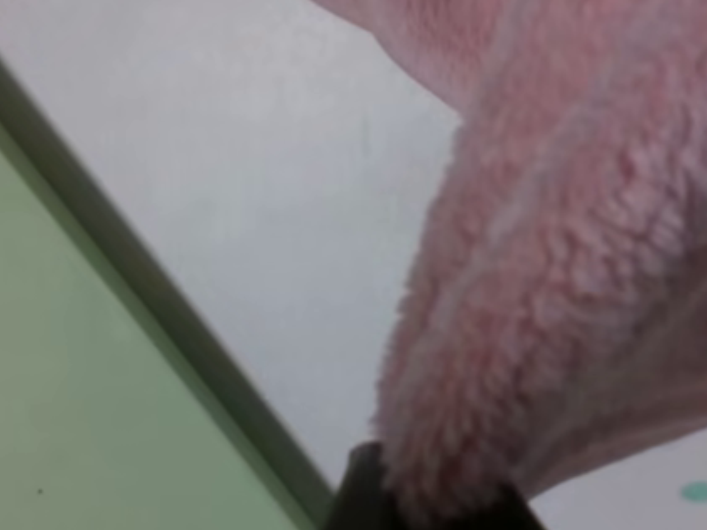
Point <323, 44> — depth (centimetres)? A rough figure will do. 26 cm
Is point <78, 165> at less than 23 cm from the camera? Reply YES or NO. NO
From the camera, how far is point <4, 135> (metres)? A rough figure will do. 0.30 m
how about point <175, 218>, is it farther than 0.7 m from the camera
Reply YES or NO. NO
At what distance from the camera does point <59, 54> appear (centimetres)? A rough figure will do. 29 cm
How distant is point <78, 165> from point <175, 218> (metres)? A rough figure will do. 0.03 m
